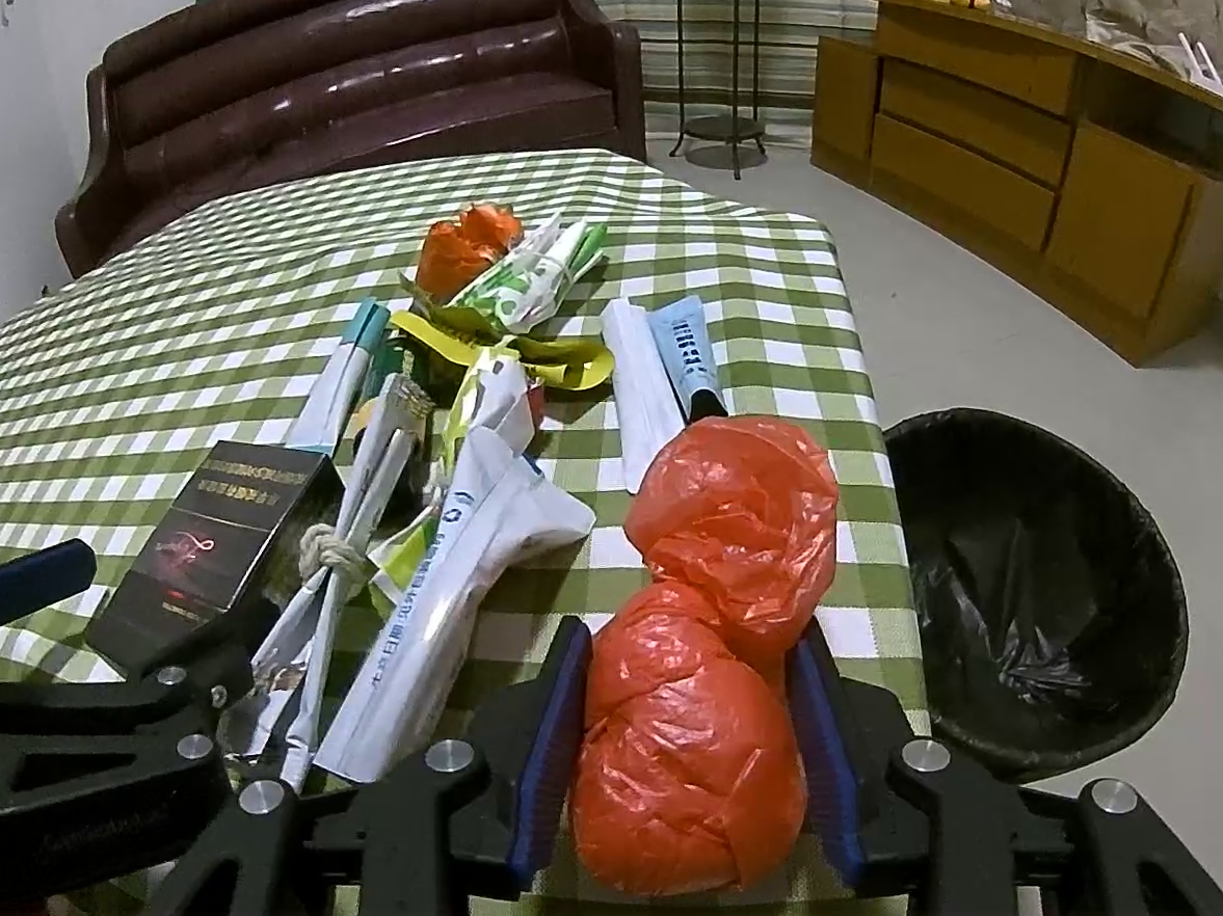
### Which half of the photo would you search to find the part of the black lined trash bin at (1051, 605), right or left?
Right.

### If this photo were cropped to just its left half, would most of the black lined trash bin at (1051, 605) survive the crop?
No.

